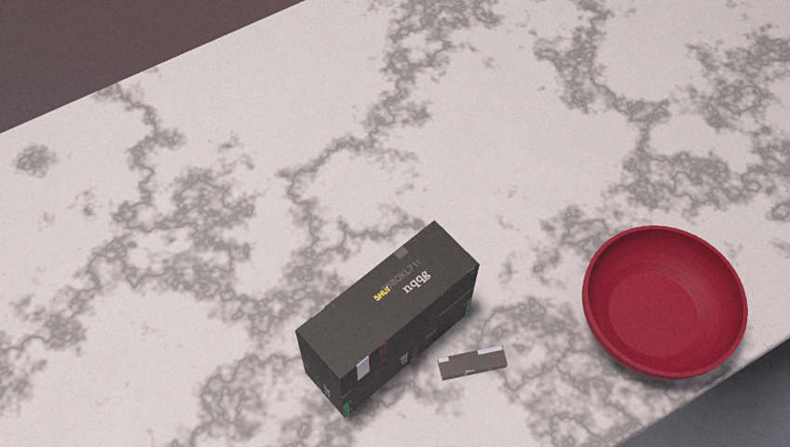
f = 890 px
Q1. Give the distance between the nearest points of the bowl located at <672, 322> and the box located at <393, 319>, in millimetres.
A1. 104 millimeters.

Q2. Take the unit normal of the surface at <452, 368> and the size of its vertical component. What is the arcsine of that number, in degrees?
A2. 90 degrees.

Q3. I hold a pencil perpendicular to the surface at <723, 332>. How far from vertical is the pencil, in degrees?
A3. 49 degrees.

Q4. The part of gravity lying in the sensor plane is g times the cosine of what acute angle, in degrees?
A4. 62 degrees.

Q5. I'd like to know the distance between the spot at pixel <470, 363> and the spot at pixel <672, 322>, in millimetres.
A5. 203 millimeters.

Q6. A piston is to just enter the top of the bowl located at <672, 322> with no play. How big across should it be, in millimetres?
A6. 144 millimeters.

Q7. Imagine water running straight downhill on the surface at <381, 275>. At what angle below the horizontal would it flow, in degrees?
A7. 0 degrees.

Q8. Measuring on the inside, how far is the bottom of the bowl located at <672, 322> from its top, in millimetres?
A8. 41 millimeters.

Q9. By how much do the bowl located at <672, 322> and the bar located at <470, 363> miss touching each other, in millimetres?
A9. 82 millimeters.

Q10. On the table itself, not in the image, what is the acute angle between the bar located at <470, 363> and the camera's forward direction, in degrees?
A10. 76 degrees.

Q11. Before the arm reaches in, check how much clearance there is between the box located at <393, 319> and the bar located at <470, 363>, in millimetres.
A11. 16 millimeters.

